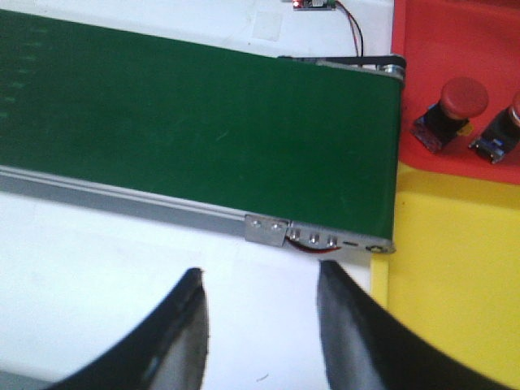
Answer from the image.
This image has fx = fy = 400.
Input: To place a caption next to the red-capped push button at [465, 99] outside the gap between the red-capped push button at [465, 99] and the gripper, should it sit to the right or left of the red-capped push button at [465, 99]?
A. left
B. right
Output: B
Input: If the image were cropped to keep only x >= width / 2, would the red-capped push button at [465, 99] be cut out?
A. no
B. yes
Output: A
